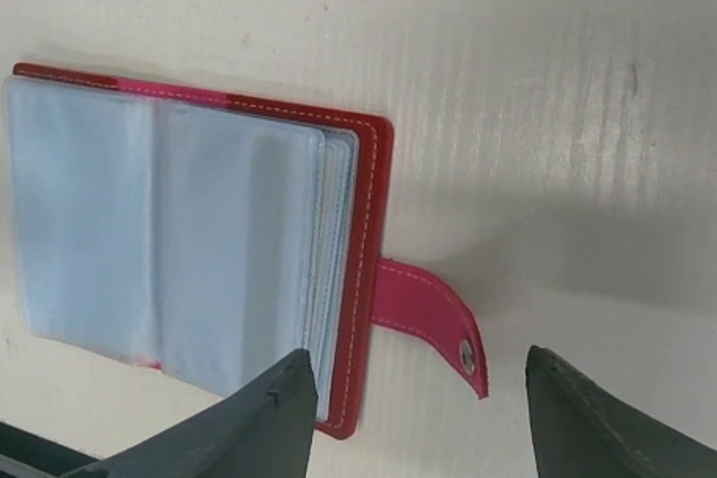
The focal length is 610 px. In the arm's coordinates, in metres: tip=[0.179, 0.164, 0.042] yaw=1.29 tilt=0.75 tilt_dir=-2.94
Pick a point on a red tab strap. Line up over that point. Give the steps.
Red tab strap: at (416, 304)
Where the gripper would land: (464, 328)
Offset right in the picture ≈ -0.015 m
Offset up in the picture ≈ 0.005 m
Picture right, in the arm's axes = (cos(yaw), sin(yaw)) = (cos(1.29), sin(1.29)) = (0.277, 0.961)
Picture up, in the arm's axes = (-sin(yaw), cos(yaw)) = (-0.961, 0.277)
Move = offset right × picture right + offset up × picture up = -0.015 × (0.277, 0.961) + 0.005 × (-0.961, 0.277) = (-0.009, -0.013) m
New position = tip + move = (0.179, 0.164) + (-0.009, -0.013) = (0.170, 0.151) m
Length of the move = √((-0.009)² + (-0.013)²) = 0.016 m
Lined up before the move (within 0.02 m)? 0.016 < 0.02, so yes
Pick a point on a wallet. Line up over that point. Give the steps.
Wallet: at (200, 226)
Where the gripper would land: (464, 328)
Offset right in the picture ≈ -0.088 m
Offset up in the picture ≈ 0.027 m
Picture right, in the arm's axes = (cos(yaw), sin(yaw)) = (cos(1.29), sin(1.29)) = (0.277, 0.961)
Picture up, in the arm's axes = (-sin(yaw), cos(yaw)) = (-0.961, 0.277)
Move = offset right × picture right + offset up × picture up = -0.088 × (0.277, 0.961) + 0.027 × (-0.961, 0.277) = (-0.050, -0.077) m
New position = tip + move = (0.179, 0.164) + (-0.050, -0.077) = (0.129, 0.087) m
Length of the move = √((-0.050)² + (-0.077)²) = 0.092 m
Lined up before the move (within 0.02 m)? 0.092 ≥ 0.02, so no
